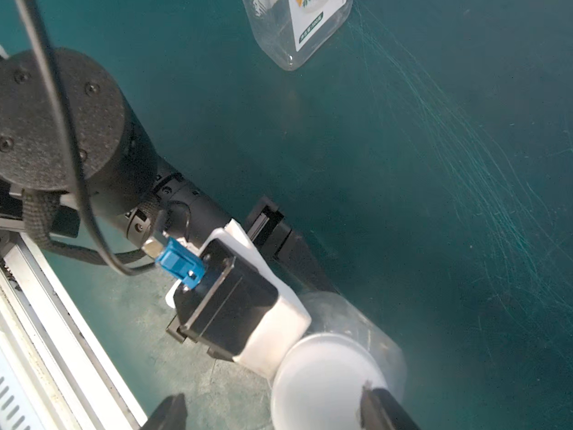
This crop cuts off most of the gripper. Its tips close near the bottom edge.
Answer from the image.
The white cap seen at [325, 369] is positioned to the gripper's right.
